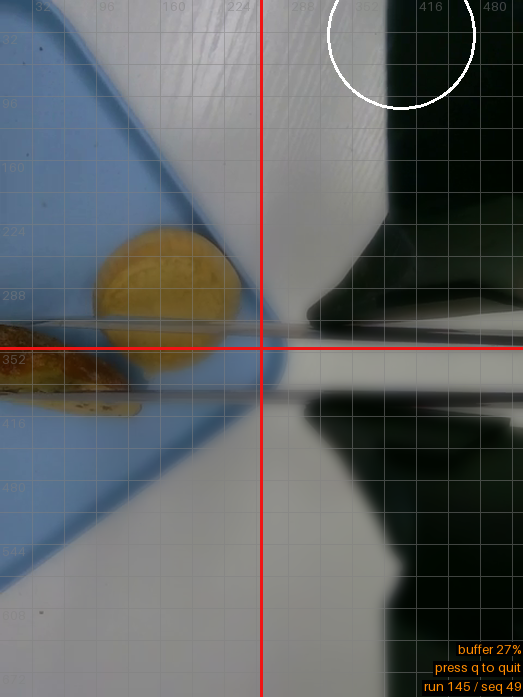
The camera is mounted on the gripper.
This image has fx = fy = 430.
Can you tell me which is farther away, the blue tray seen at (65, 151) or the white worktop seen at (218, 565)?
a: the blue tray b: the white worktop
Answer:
b
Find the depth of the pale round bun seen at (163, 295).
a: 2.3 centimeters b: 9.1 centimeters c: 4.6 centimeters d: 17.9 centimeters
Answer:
d
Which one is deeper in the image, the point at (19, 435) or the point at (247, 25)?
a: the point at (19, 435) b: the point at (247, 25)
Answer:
a
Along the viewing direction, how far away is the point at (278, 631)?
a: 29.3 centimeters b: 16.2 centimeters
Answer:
a
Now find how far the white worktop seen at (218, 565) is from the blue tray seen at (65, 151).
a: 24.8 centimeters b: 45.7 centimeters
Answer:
a
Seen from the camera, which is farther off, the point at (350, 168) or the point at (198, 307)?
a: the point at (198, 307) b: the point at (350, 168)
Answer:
b
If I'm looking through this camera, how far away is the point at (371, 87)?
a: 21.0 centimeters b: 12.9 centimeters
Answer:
a
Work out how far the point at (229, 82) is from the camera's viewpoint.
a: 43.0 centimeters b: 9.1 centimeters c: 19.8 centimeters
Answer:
c
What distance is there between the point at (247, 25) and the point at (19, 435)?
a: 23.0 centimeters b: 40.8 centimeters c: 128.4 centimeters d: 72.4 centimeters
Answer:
a
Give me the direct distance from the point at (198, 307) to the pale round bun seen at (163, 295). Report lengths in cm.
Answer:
1.5 centimeters
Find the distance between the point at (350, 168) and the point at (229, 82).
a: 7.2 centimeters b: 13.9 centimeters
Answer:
a
